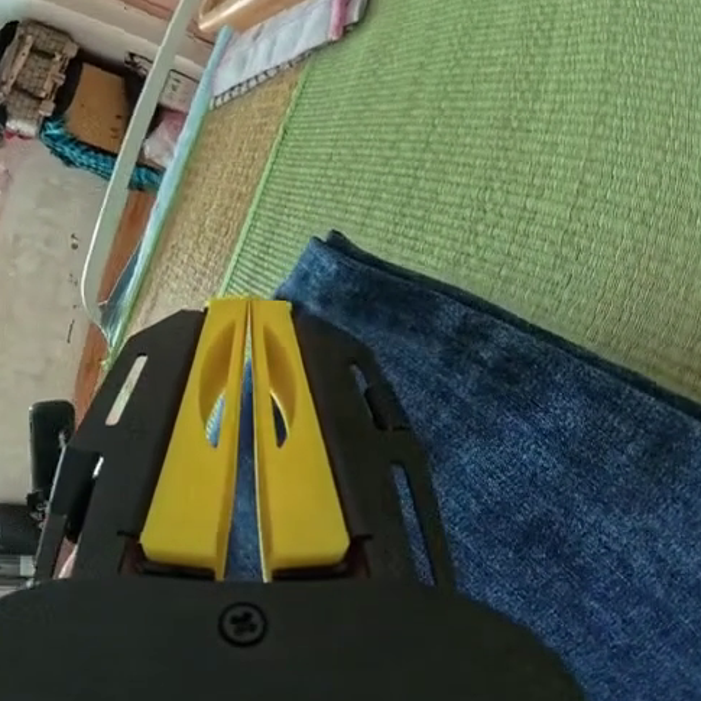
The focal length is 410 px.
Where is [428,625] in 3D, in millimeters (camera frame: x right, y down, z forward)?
(13, 39, 52)

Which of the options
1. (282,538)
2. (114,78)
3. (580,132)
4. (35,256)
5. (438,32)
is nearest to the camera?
(282,538)

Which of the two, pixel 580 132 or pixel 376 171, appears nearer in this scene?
pixel 580 132

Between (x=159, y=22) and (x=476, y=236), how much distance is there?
1.983 m

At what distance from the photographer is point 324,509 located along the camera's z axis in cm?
7.0

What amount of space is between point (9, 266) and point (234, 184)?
2.858m

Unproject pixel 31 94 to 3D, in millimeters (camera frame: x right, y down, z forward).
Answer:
(-1464, -1229, 1276)

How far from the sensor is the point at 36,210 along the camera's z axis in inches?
84.84

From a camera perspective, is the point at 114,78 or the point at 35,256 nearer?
the point at 114,78

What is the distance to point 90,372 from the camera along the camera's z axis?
291.7cm

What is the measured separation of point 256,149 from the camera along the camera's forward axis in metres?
0.494

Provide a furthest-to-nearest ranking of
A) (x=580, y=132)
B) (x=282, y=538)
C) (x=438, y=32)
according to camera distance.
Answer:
1. (x=438, y=32)
2. (x=580, y=132)
3. (x=282, y=538)

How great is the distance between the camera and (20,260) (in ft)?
7.348

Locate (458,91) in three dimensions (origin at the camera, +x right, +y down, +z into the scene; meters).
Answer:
(0.099, -0.203, 0.290)

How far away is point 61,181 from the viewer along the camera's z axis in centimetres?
217.8

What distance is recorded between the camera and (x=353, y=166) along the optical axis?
365 mm

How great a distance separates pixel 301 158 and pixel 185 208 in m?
0.306

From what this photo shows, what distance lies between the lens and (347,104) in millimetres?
378

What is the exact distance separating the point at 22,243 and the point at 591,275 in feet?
10.593

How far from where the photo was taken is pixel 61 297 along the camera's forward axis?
100.65 inches

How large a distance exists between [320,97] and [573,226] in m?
0.325

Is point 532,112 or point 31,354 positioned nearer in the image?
point 532,112

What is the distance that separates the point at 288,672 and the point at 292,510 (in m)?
0.029
